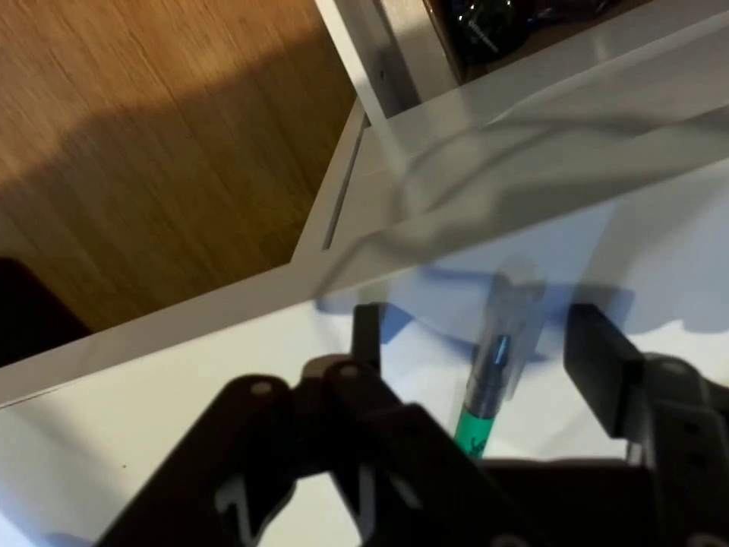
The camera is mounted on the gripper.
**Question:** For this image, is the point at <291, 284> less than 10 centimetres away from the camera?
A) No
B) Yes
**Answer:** A

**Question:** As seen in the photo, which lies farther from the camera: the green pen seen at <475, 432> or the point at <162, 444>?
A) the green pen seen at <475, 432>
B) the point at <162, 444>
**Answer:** B

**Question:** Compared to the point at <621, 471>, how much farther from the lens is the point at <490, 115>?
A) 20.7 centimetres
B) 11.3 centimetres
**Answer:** A

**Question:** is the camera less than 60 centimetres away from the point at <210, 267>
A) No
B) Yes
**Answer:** A

